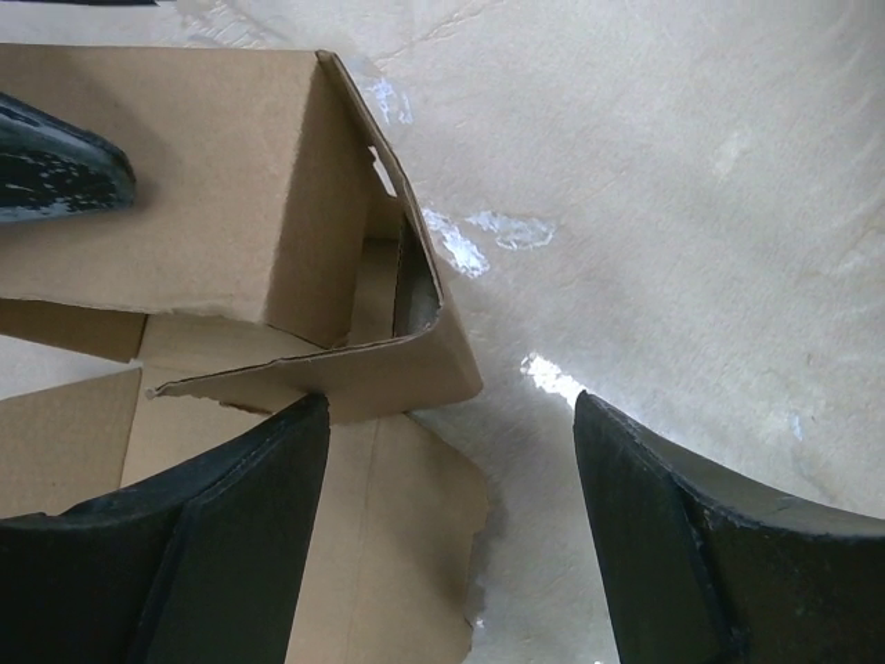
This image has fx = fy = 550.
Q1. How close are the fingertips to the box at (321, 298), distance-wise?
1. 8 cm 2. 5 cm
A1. 2

